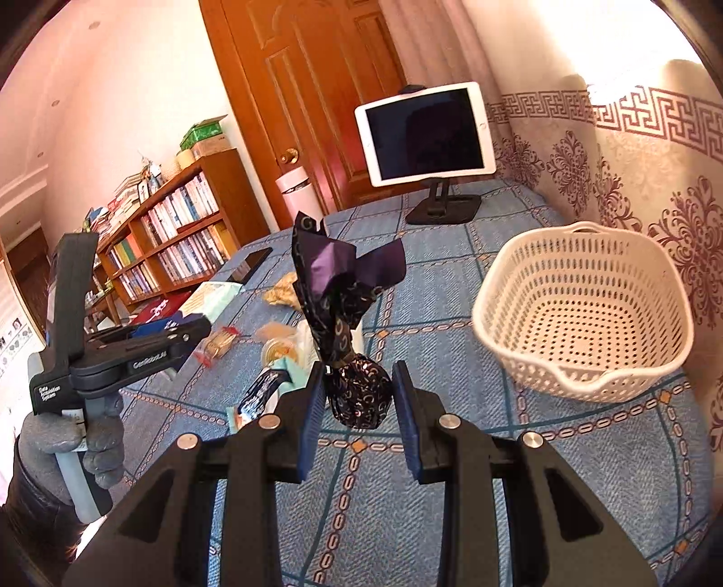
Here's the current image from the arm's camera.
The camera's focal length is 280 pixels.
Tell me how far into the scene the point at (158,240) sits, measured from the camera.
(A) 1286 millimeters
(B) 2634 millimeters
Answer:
A
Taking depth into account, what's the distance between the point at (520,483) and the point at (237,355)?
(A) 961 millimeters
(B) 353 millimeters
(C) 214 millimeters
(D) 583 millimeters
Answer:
B
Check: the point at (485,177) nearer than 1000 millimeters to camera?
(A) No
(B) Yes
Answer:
B
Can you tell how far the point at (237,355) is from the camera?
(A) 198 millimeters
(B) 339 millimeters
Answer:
B
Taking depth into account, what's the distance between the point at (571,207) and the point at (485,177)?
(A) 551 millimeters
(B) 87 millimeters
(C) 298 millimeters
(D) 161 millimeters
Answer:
C
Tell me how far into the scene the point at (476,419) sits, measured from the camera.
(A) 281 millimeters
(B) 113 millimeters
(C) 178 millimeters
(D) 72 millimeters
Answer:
C
